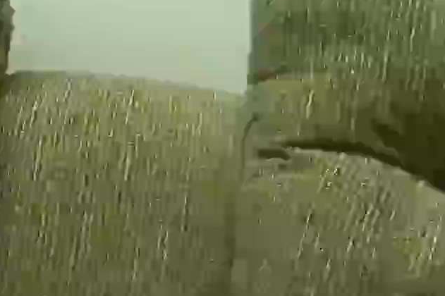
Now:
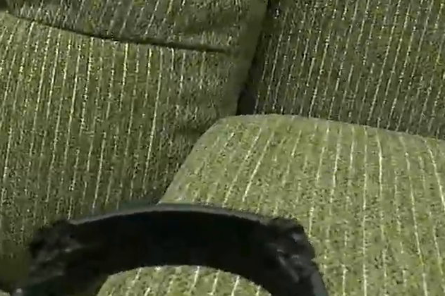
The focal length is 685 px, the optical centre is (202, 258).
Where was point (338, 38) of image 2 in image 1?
out of view
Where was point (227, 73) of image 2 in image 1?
out of view
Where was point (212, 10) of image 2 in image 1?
out of view
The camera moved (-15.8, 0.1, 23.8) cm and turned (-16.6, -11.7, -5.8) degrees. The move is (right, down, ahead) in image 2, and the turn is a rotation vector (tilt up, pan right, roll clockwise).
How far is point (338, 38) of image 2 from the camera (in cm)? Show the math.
Same point in image 1: out of view, so can't triangulate
Depth: about 51.7 cm
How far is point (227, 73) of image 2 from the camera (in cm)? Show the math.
Same point in image 1: out of view, so can't triangulate
Depth: about 48.1 cm
